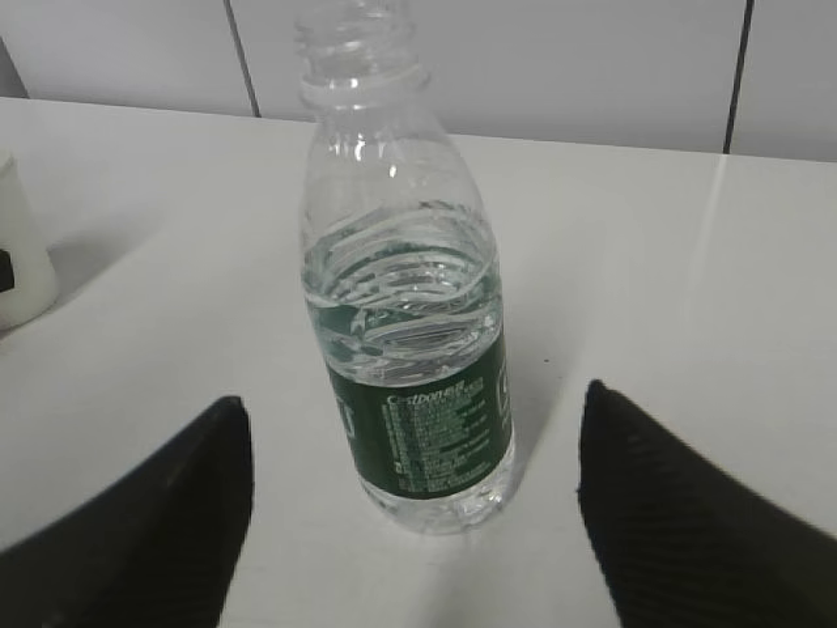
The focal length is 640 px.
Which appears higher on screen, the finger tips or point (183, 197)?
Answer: point (183, 197)
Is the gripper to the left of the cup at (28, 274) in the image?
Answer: no
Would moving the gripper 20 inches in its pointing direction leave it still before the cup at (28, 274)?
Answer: no
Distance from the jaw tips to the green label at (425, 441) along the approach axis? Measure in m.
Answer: 0.06 metres
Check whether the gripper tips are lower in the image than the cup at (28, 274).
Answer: yes
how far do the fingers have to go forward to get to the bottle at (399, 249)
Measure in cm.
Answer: 7 centimetres
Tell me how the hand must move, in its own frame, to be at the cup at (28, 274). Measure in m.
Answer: 0.22 metres left; 0.07 metres down; 0.25 metres forward
